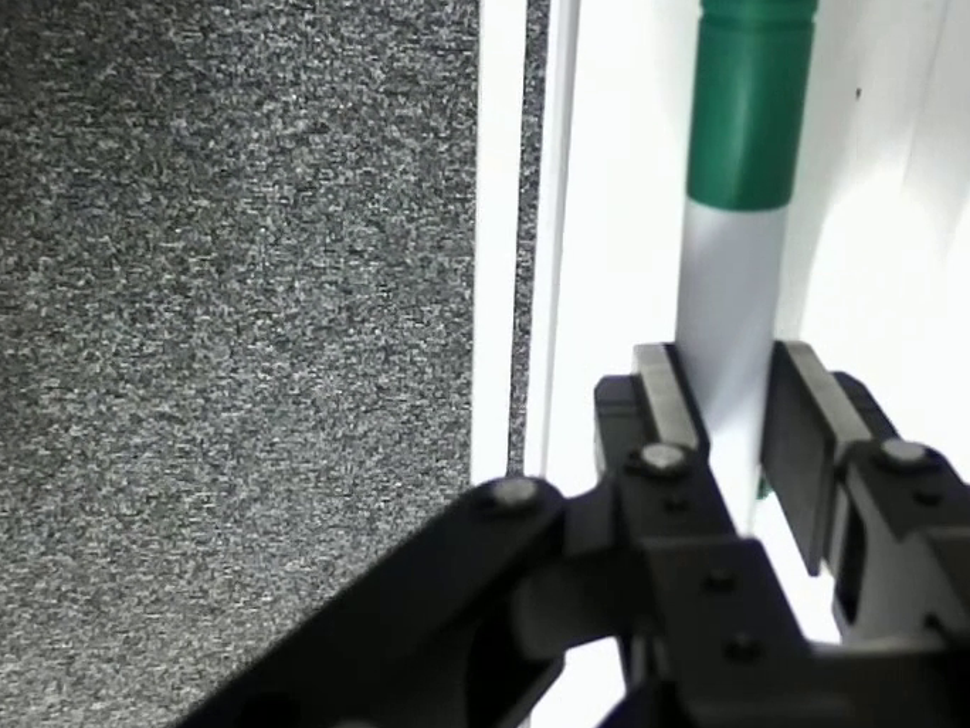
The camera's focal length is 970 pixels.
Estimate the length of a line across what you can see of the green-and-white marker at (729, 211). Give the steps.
True size ≈ 1.6 cm
Opposite edges: (687, 206), (785, 219)
Apparent size = √((785 - 687)² + (219 - 206)²) = 99 px
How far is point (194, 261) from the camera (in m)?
0.82
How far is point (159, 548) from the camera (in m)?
0.95
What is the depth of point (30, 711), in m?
1.00
